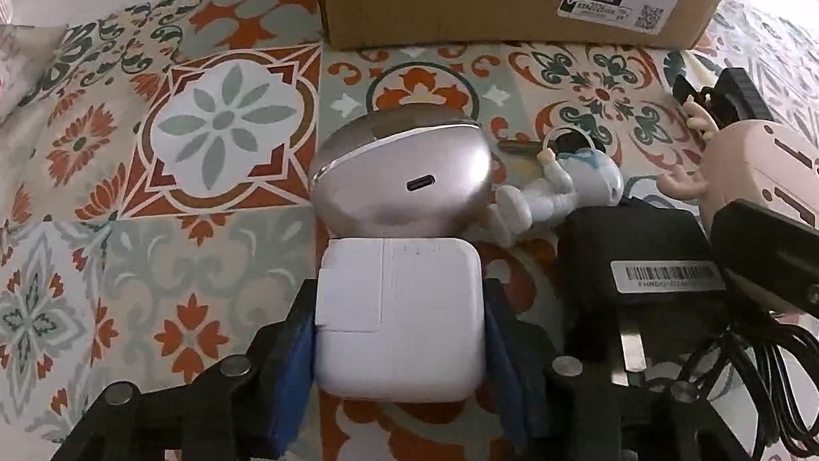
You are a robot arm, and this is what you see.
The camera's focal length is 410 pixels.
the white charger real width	42mm
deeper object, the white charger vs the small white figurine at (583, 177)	The small white figurine
